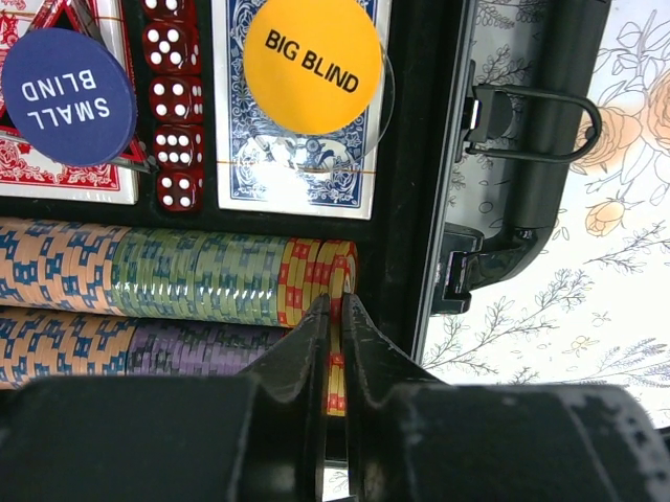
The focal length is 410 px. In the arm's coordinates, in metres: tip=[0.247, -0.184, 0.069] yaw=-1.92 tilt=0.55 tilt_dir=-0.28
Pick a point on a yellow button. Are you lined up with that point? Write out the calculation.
Yellow button: at (312, 51)
Going straight down, the gripper lands at: (337, 290)
Gap right in the picture ≈ -0.008 m
Gap up in the picture ≈ 0.086 m
Picture right, in the arm's axes = (cos(yaw), sin(yaw)) = (cos(-1.92), sin(-1.92)) = (-0.342, -0.940)
Picture up, in the arm's axes = (-sin(yaw), cos(yaw)) = (0.940, -0.342)
Move = gap right × picture right + gap up × picture up = -0.008 × (-0.342, -0.940) + 0.086 × (0.940, -0.342) = (0.084, -0.022) m
Target = tip + move = (0.247, -0.184) + (0.084, -0.022) = (0.331, -0.206) m
Distance to move = √(0.084² + (-0.022)²) = 0.087 m
Lined up (within 0.02 m)? 0.087 ≥ 0.02, so no
